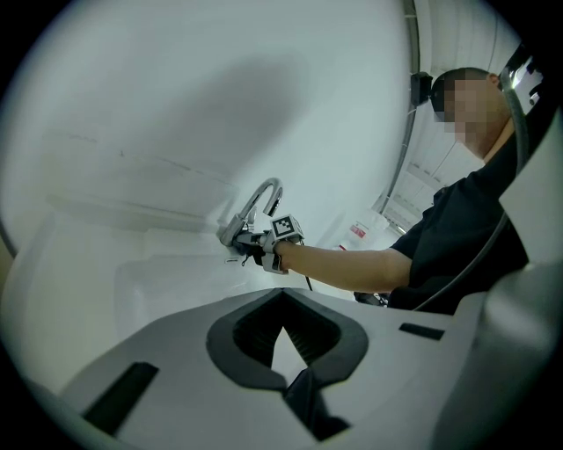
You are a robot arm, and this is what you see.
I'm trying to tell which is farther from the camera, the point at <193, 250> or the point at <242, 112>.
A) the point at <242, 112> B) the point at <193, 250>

B)

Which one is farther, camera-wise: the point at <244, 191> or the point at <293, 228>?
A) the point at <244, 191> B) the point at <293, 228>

A)

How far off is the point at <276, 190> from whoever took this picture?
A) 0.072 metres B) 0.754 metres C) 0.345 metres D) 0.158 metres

C)

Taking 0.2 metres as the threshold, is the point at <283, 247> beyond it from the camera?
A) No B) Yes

B)

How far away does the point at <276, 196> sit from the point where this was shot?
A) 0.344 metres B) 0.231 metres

A)

